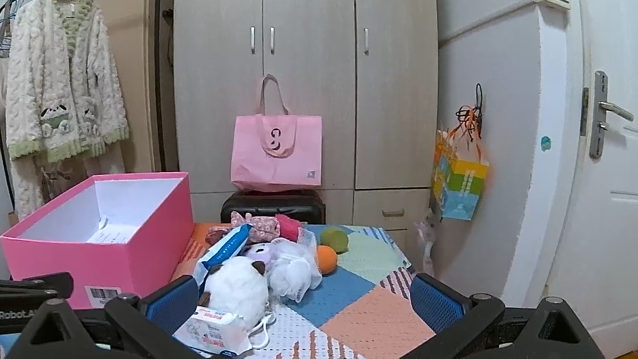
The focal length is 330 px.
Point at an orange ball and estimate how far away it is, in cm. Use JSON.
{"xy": [326, 259], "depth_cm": 44.4}
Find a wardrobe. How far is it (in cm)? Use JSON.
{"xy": [304, 51], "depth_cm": 114.7}
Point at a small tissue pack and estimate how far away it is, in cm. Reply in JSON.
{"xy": [211, 332], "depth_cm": 29.0}
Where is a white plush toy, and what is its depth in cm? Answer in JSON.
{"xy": [238, 288], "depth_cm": 32.5}
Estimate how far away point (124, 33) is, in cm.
115.4
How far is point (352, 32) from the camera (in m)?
1.131
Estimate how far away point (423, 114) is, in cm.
125.4
